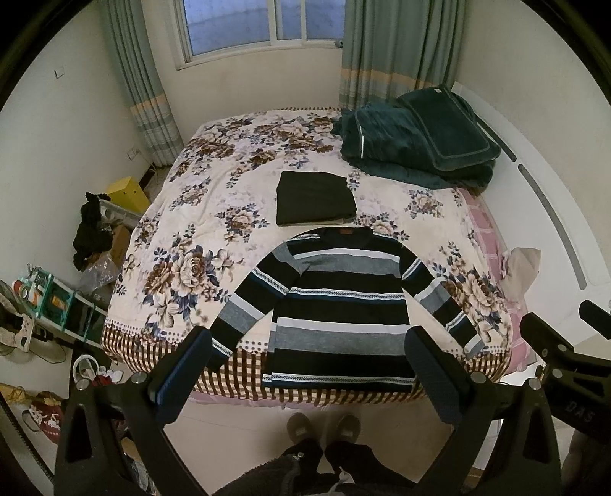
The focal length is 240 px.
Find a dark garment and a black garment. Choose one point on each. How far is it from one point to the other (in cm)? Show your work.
Dark garment: pixel (427, 133), depth ≈ 93.7 cm
Black garment: pixel (308, 197), depth ≈ 87.7 cm
Difference across the image ≈ 70.4 cm
Depth difference = 93.7 − 87.7 = 6.0 cm
Total distance = √(difference across the image² + depth difference²) = √(70.4² + 6.0²) = 70.7 cm
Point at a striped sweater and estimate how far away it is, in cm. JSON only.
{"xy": [332, 286], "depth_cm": 76.7}
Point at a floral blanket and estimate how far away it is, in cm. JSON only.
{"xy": [209, 226], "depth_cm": 90.1}
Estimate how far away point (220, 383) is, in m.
0.611
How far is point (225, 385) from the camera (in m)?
0.612
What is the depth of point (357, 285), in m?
0.769
